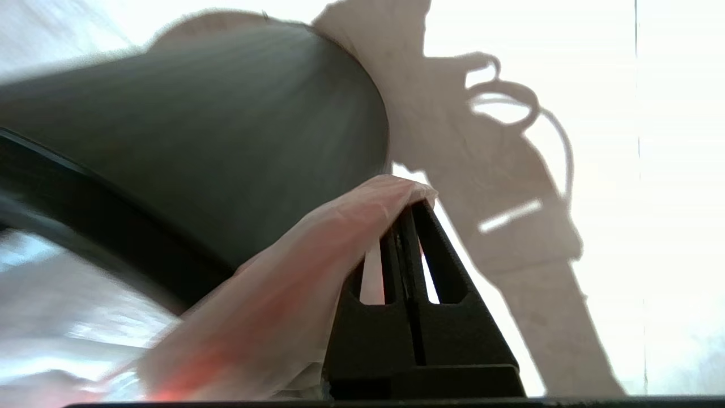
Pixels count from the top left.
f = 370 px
Judging by eye, the surface at 517,91 is 339 mm from the camera.
The surface at 645,355 appears at a camera distance of 460 mm.
Measured from the camera, the surface at 647,389 is 492 mm away.
The distance from the camera to the surface at 609,62 is 320 mm.
